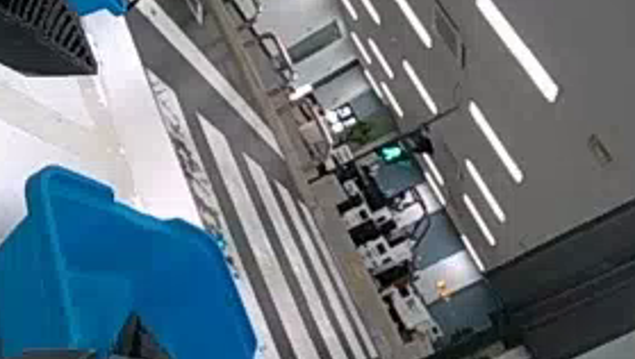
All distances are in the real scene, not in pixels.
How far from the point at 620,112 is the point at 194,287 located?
3.985 metres

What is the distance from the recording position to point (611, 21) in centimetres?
327.7

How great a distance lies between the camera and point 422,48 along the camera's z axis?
23.975 feet

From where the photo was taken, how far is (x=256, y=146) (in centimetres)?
579.4

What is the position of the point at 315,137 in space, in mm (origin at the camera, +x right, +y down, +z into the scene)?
(-59, -681, 8191)

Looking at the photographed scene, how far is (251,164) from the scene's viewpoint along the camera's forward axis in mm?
4998

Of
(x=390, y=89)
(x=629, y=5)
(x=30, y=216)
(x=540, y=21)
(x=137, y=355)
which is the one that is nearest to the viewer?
(x=30, y=216)

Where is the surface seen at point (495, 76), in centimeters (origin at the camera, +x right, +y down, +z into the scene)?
(189.6, -110.9, 557.0)

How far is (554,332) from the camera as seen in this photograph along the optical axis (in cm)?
154.3

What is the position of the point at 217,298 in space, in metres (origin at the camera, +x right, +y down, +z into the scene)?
(-0.095, 0.113, 0.455)

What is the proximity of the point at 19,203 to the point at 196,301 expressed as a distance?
0.583 ft

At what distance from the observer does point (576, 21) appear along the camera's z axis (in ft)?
11.956

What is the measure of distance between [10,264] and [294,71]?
807.8cm

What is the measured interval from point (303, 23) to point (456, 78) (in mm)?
2694

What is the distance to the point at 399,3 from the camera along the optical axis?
23.307ft

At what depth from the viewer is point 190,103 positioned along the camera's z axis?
13.128 feet

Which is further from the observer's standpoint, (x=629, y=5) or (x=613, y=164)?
(x=613, y=164)

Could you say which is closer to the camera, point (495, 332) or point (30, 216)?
point (30, 216)

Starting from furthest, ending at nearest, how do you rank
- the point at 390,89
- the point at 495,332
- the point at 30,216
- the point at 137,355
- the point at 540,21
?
the point at 390,89
the point at 540,21
the point at 495,332
the point at 137,355
the point at 30,216

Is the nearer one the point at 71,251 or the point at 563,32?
the point at 71,251

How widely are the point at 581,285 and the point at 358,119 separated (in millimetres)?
6716

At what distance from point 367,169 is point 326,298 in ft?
12.468

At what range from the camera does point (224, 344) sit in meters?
0.439
